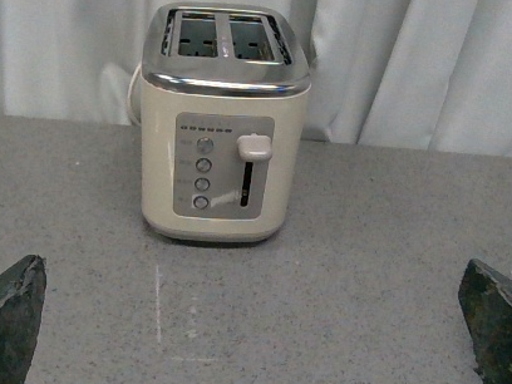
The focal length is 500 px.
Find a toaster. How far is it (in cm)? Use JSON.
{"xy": [225, 80], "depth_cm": 41.0}
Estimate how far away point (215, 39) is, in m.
0.51
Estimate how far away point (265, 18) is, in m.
0.57
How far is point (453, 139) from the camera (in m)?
0.71
